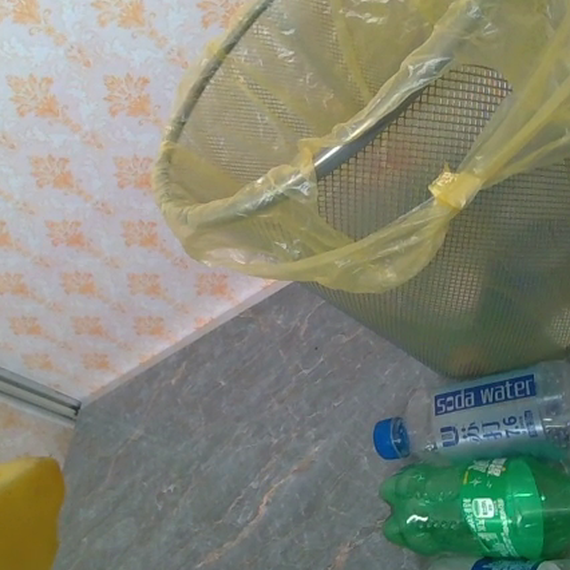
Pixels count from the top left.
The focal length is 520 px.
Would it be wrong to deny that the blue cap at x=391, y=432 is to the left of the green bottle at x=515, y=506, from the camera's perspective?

yes

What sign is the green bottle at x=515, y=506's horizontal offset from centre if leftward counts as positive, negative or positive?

negative

